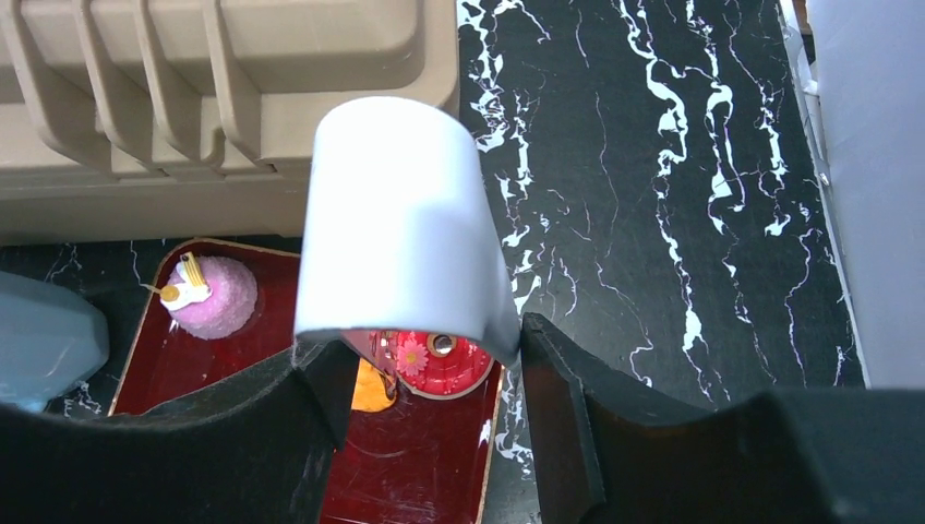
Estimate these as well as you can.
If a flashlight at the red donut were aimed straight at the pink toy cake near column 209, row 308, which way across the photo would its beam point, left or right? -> Left
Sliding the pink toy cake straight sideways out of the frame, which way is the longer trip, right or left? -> Right
